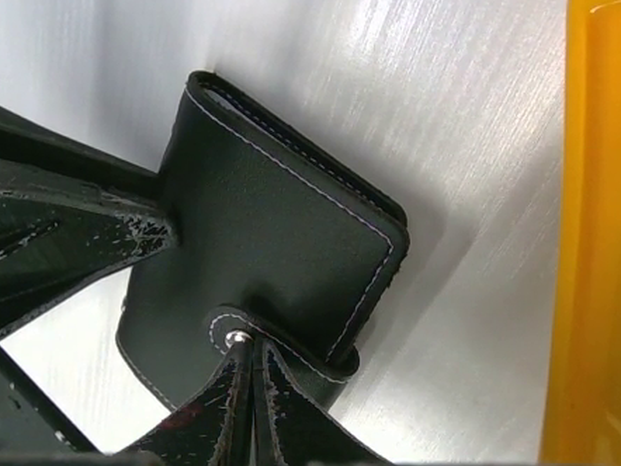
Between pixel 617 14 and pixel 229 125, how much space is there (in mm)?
92

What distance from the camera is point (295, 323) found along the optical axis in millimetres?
147

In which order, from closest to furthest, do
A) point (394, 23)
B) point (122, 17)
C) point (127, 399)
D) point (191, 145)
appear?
point (394, 23) < point (191, 145) < point (122, 17) < point (127, 399)

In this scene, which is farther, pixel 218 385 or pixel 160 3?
pixel 160 3

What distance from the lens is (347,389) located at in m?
0.16

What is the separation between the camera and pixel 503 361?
13.4 centimetres

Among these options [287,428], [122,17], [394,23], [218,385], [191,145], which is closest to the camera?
[287,428]

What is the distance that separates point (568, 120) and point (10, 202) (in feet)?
0.41

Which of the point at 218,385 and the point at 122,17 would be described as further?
the point at 122,17

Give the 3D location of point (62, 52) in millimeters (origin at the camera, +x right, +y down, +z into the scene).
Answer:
(-90, -66, 198)

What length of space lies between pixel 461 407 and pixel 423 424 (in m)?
0.01

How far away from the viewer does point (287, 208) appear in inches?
5.54

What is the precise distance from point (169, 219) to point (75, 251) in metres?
0.03

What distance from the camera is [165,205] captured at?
16.7cm

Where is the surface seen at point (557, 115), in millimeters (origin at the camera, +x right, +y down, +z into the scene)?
(49, -23, 117)

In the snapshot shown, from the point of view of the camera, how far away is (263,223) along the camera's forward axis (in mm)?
146

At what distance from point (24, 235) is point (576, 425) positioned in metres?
0.13

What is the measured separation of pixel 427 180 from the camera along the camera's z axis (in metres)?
0.13

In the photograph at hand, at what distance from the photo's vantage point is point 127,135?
0.622 ft

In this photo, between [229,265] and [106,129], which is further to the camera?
[106,129]

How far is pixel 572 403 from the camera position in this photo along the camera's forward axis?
93 millimetres

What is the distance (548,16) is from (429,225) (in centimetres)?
5.0

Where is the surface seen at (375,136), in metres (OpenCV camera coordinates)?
(0.016, -0.023, 0.139)
